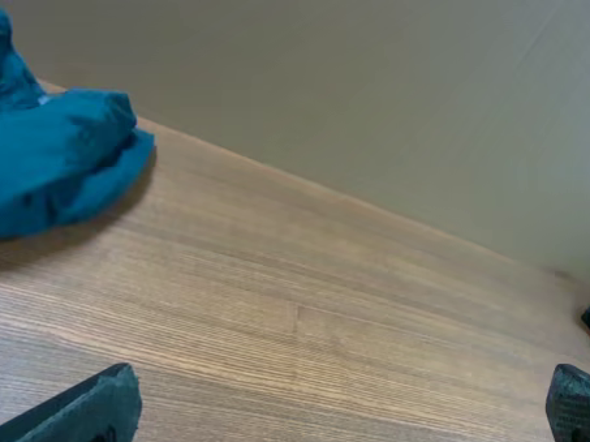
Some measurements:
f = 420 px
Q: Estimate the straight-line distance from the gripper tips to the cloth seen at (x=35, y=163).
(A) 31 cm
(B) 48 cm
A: (A)
